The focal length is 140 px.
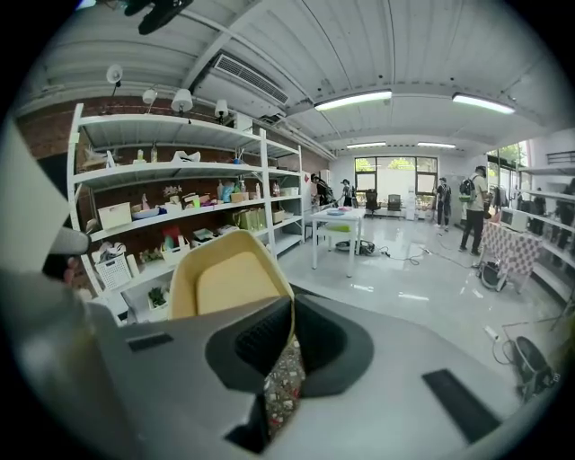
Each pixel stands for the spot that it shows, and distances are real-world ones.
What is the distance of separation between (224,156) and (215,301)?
2.278 m

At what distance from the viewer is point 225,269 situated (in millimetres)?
162

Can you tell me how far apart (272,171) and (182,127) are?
4.092ft

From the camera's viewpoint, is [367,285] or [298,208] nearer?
[367,285]

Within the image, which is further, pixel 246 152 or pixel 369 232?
pixel 369 232

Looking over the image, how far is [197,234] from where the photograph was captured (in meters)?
1.304

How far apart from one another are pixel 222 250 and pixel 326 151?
5.172 meters

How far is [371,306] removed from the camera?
115.0cm

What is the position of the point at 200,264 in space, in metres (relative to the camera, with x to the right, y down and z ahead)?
(-0.117, 0.047, 0.154)

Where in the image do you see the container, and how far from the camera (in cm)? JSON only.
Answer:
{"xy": [225, 278], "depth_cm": 15.6}

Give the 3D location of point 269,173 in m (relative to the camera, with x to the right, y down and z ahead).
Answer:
(-0.355, -0.901, 2.140)

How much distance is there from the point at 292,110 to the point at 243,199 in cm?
232.5

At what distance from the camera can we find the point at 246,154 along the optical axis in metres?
2.164

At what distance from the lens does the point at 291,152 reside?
7.642 feet

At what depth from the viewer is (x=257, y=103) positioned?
1658 mm

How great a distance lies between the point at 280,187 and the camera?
2928 mm

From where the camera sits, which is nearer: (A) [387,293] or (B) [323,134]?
(A) [387,293]

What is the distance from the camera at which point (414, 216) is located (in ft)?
14.178
